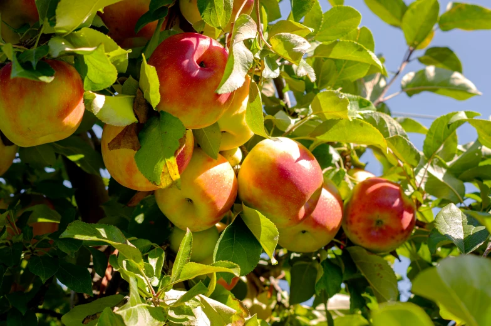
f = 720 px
1. In this picture, how far from the camera is the apple at (191, 79)? No need to be exact.
59 centimetres.
2. The green leaf at (103, 236) from the apple at (191, 79), distance? No need to be exact.
15 centimetres.
3. What is the true length of the apple at (191, 79), not its size in pixels? No need to be exact.
8 centimetres.
